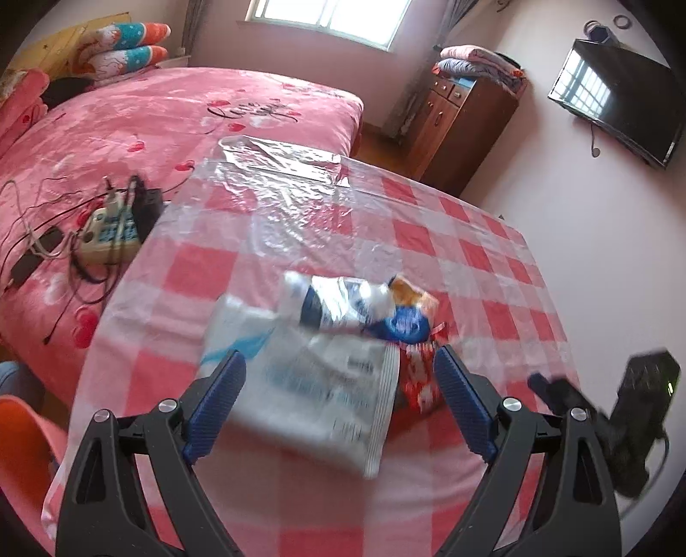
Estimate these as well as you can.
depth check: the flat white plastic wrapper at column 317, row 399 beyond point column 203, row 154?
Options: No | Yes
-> No
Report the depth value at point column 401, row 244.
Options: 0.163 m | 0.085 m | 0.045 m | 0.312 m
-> 0.312 m
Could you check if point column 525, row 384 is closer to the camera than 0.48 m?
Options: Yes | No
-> Yes
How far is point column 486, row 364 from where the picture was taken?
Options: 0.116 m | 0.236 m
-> 0.236 m
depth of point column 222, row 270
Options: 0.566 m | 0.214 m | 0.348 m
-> 0.214 m
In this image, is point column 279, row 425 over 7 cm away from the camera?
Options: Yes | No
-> Yes
